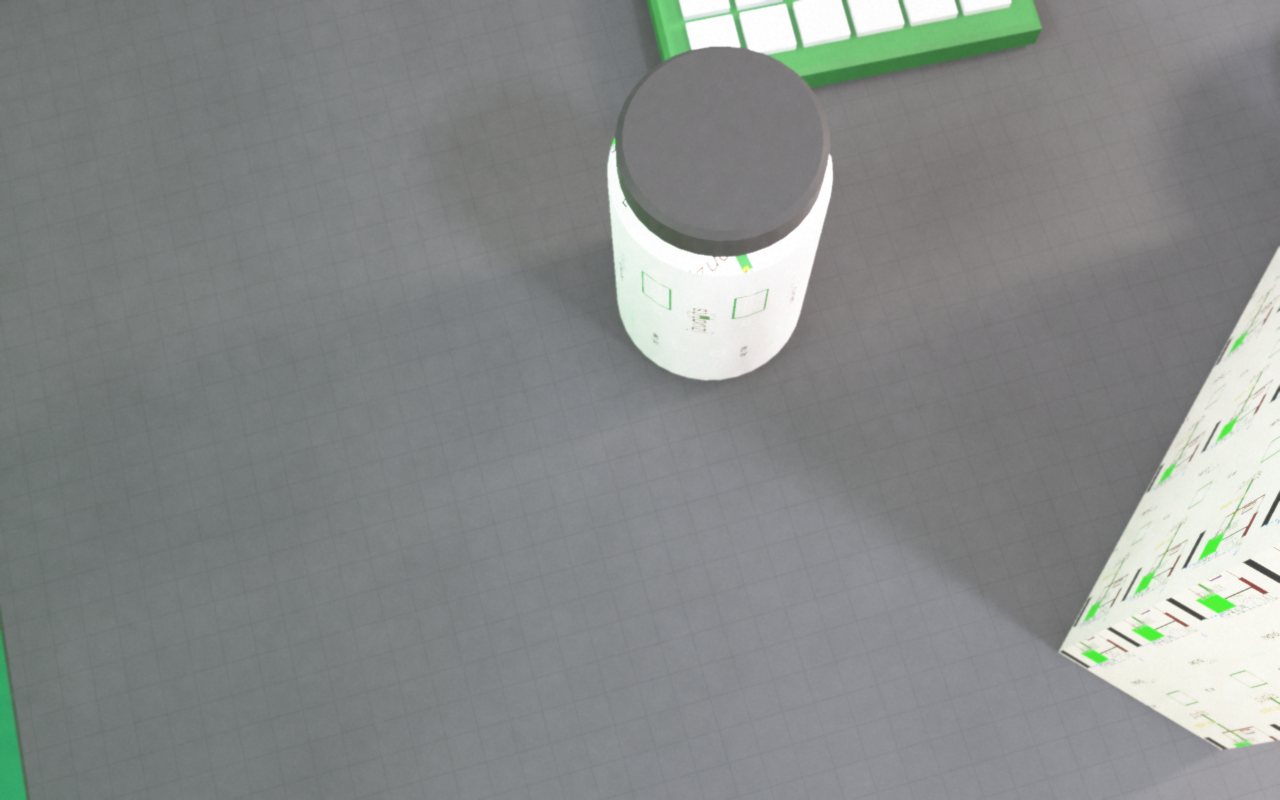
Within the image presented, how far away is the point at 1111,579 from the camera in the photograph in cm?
44.6

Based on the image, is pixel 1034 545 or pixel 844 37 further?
pixel 844 37

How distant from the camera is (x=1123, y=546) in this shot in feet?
1.50

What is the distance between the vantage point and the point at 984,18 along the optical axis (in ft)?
1.68

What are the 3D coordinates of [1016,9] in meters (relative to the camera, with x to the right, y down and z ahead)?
(0.130, -0.135, 0.512)

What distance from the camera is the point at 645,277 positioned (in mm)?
418

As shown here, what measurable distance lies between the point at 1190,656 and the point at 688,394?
176mm

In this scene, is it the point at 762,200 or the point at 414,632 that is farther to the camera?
the point at 414,632

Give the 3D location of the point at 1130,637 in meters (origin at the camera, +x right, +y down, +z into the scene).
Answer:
(0.135, 0.065, 0.406)

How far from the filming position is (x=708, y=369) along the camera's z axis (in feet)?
1.55

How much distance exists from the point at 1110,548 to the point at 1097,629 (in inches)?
2.17

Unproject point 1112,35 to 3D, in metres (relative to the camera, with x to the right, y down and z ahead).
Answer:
(0.167, -0.129, 0.524)

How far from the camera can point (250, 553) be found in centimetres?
47.5

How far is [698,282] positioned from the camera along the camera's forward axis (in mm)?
401

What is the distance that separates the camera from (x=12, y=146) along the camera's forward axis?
1.699ft

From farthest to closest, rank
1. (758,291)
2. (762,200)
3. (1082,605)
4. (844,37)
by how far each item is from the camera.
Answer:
(844,37), (1082,605), (758,291), (762,200)

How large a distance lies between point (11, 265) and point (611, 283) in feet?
0.67

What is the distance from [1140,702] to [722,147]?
0.22 meters

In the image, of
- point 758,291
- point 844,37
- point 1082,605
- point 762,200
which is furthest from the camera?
point 844,37

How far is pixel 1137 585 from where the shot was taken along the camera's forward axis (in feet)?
1.33

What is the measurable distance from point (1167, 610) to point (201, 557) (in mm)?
292

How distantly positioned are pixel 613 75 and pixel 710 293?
0.15 metres
